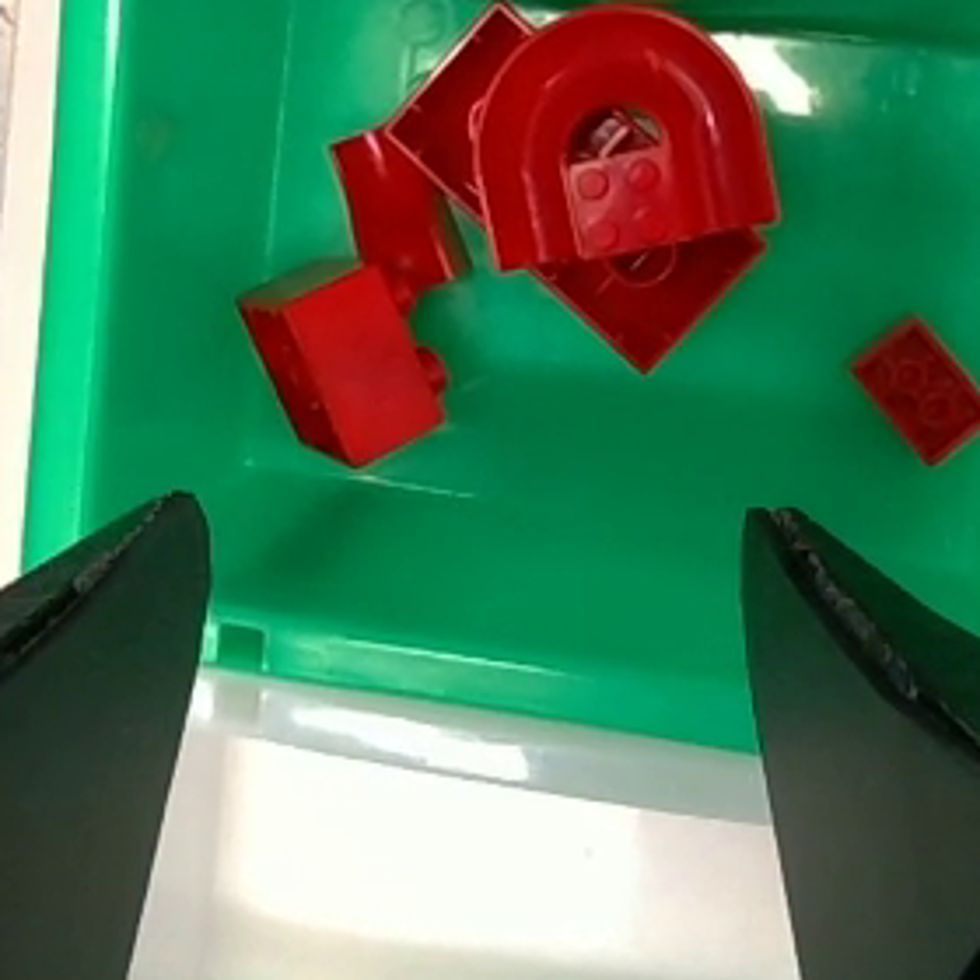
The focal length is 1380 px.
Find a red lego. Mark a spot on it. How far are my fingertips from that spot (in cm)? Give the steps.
Where the fingertips would meet: at (469, 525), depth ≈ 14.9 cm
Red lego: at (929, 397), depth ≈ 24.9 cm
Ahead = object depth − fingertip depth = 24.9 − 14.9 = 10.0 cm
Right of the fingertips ≈ 8.0 cm
Down from the fingertips ≈ -1.1 cm
Total distance = √(ahead² + right² + down²) = √(10.0² + 8.0² + (-1.1)²) = 12.9 cm
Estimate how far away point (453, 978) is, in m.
0.291
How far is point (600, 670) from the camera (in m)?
0.199
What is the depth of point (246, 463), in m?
0.266
